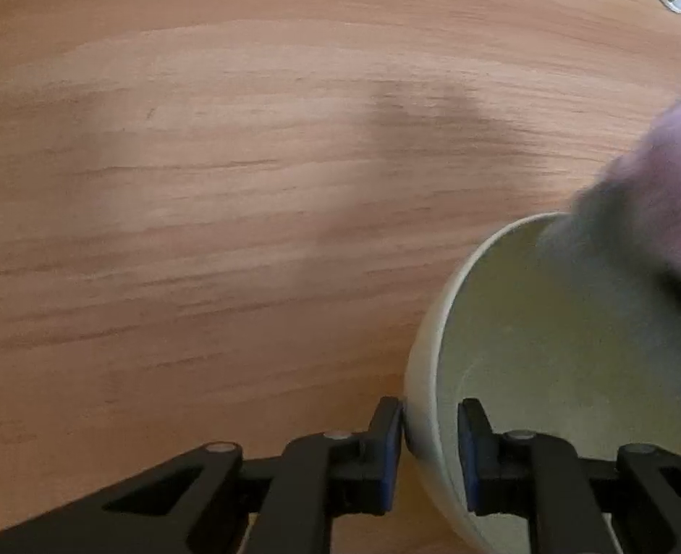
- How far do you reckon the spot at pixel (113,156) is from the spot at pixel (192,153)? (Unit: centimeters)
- As the crow flies, the spot at pixel (113,156) to the spot at pixel (192,153) is 3.1 centimeters.
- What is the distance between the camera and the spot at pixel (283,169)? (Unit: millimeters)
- From where the picture was taken, the spot at pixel (283,169) is about 210 millimeters away.
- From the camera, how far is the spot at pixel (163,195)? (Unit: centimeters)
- The camera is separated from the spot at pixel (163,195) by 19.3 centimeters.
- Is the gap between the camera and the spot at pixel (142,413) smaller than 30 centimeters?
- Yes.
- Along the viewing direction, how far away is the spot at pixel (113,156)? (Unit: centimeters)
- The spot at pixel (113,156) has a depth from the camera of 19.0 centimeters.
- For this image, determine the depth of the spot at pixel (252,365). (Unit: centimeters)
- From where the picture was taken, the spot at pixel (252,365) is about 18.8 centimeters away.
